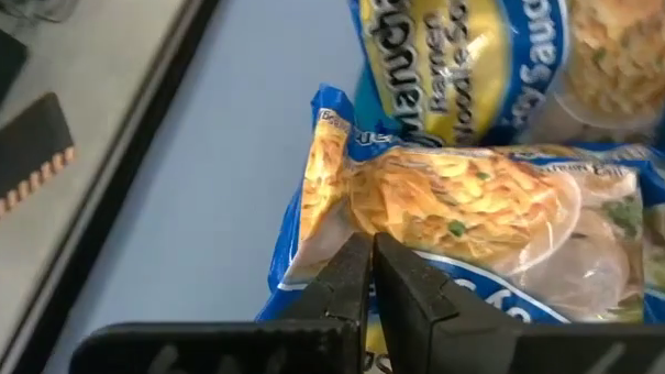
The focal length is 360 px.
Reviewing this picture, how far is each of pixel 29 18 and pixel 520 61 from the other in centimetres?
280.7

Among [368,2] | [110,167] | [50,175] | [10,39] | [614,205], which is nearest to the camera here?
[614,205]

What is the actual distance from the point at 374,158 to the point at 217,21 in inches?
8.94

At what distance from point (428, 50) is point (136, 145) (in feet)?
0.696

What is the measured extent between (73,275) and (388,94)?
0.228m

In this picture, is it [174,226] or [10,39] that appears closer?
[174,226]

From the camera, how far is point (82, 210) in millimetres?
237

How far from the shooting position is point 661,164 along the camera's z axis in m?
0.120

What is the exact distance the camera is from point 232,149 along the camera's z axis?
0.236m

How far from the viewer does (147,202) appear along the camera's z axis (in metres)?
0.242

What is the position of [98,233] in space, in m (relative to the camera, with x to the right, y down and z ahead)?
(-0.156, 0.031, 0.238)

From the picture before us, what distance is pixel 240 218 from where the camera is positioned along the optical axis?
0.217 metres

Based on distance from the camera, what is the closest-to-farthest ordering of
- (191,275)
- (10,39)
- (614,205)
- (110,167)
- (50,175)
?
(614,205) → (191,275) → (110,167) → (50,175) → (10,39)

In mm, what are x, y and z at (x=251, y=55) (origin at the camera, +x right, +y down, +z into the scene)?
(-59, -96, 260)

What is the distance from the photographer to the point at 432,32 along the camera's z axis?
12.9cm

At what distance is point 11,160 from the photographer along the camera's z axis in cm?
168.9

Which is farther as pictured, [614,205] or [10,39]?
[10,39]

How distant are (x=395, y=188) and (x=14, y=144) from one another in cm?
223.4

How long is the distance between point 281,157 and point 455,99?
0.119 metres

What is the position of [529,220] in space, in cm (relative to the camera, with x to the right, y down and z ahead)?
(5.7, 1.0, 10.1)

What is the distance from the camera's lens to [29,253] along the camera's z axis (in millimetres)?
1462

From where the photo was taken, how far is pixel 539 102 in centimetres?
12.8

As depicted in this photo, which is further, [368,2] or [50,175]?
[50,175]
